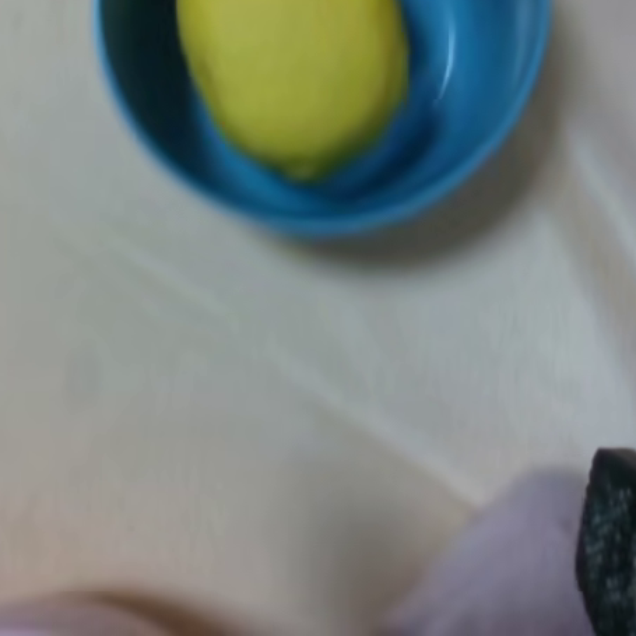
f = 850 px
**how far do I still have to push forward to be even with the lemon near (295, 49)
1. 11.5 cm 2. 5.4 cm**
1

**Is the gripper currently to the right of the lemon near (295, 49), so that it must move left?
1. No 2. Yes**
1

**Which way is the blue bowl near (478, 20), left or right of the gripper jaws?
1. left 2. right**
2

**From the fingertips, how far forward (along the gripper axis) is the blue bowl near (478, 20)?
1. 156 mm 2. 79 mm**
1

